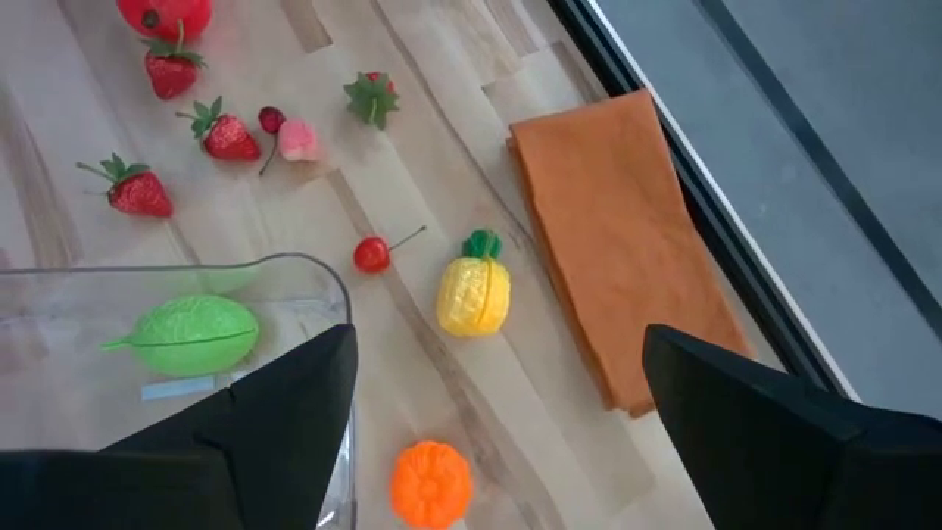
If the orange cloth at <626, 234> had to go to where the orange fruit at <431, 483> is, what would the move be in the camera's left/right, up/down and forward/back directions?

Left: 0.144 m, down: 0.156 m and back: 0.081 m

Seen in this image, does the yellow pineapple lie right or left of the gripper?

Left

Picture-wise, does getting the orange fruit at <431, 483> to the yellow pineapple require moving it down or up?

Up

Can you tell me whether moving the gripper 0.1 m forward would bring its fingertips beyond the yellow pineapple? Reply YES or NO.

NO

